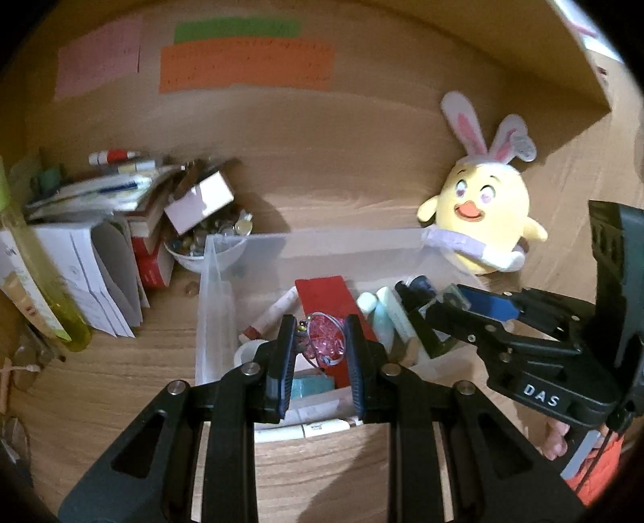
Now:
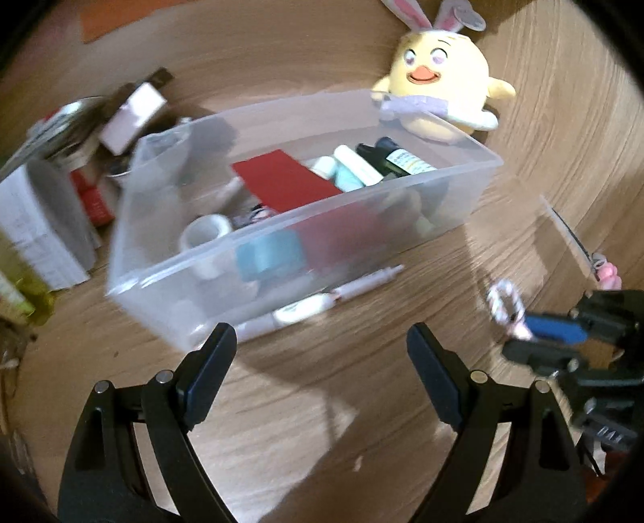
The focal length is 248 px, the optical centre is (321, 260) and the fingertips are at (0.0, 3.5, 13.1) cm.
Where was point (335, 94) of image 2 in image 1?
[387, 230]
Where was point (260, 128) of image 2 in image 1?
[317, 252]
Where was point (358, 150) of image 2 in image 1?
[397, 288]
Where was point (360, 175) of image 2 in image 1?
[393, 318]
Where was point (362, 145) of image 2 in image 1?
[400, 284]
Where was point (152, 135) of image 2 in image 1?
[219, 237]
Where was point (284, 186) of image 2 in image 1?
[331, 312]
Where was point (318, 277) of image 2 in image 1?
[342, 406]
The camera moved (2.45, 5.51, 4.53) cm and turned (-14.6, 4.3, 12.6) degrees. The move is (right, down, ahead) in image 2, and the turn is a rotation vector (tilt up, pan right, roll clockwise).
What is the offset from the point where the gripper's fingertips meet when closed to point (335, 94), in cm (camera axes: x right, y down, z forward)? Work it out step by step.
Match in image 1: (387, 230)
Lens distortion: too large to triangulate
Estimated depth ~ 20.9 cm
Right of the camera ~ 1.4 cm
Down from the camera ~ -16.7 cm
From the fingertips = (right, down, depth) - fingertips = (1.4, -16.7, 20.9) - (0.0, 3.5, 13.1) = (1.4, -20.2, 7.8) cm
Between the fingers? no
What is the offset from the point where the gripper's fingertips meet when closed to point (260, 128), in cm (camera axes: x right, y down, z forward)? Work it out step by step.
Match in image 1: (317, 252)
Lens distortion: too large to triangulate
Estimated depth ~ 20.3 cm
Right of the camera ~ -5.7 cm
Down from the camera ~ -12.3 cm
From the fingertips = (right, down, depth) - fingertips = (-5.7, -12.3, 20.3) - (0.0, 3.5, 13.1) = (-5.7, -15.8, 7.2) cm
Between the fingers? no
